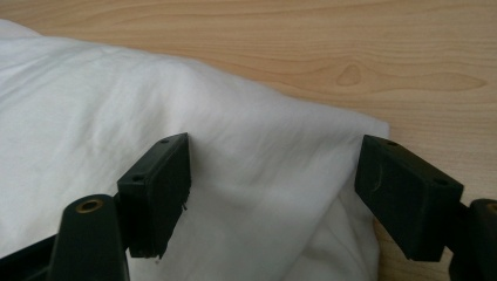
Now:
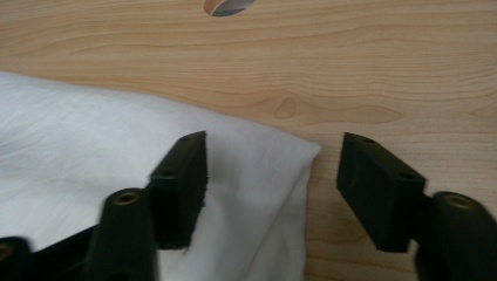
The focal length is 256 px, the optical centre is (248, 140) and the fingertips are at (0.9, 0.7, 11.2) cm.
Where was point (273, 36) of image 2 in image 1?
[331, 5]
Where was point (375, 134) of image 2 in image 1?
[454, 101]
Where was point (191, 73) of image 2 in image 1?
[243, 41]
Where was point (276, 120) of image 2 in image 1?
[338, 87]
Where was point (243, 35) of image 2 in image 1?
[298, 4]
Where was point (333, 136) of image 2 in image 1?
[405, 104]
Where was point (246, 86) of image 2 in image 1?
[304, 53]
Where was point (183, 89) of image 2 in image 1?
[235, 56]
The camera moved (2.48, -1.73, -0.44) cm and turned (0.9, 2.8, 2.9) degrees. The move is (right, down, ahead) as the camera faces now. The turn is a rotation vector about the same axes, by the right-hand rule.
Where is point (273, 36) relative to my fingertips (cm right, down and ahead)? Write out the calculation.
Same point in image 1: (331, 5)
Lens distortion: small
Corrected for the turn = (331, 5) rotated by (-0.9, -2.8, -2.9) degrees = (310, 8)
Shift in x = 310 - 273 = 37 px
Pixels from centre = 310 - 248 = 62 px
Depth = (focal length * move right - pixels from centre * move ahead) / shift = (256 * 2.48 - 62 * (-0.44)) / 37 = (634.88 - (-27.28)) / 37 = 662.16 / 37 = 17.9 cm
Right of the camera = (x - centre x) * depth / focal length = (273 - 248) * 17.9 / 256 = 1.7 cm
Down from the camera = (y - centre y) * depth / focal length = (36 - 140) * 17.9 / 256 = -7.3 cm
From the fingertips = (right, down, depth) - fingertips = (1.7, -7.3, 17.9) - (0.9, 0.7, 11.2) = (0.8, -8.0, 6.7) cm
Would closing now pinch that exact spot? no
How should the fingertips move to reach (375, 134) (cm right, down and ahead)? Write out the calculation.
Same point in image 1: (454, 101)
Lens distortion: small
Corrected for the turn = (454, 101) rotated by (-0.9, -2.8, -2.9) degrees = (432, 97)
Shift in x = 432 - 375 = 57 px
Pixels from centre = 432 - 248 = 184 px
Depth = (focal length * move right - pixels from centre * move ahead) / shift = (256 * 2.48 - 184 * (-0.44)) / 57 = (634.88 - (-80.96)) / 57 = 715.84 / 57 = 12.6 cm
Right of the camera = (x - centre x) * depth / focal length = (375 - 248) * 12.6 / 256 = 6.3 cm
Down from the camera = (y - centre y) * depth / focal length = (134 - 140) * 12.6 / 256 = -0.3 cm
From the fingertips = (right, down, depth) - fingertips = (6.3, -0.3, 12.6) - (0.9, 0.7, 11.2) = (5.4, -1.0, 1.4) cm
Would closing now pinch that exact spot? no
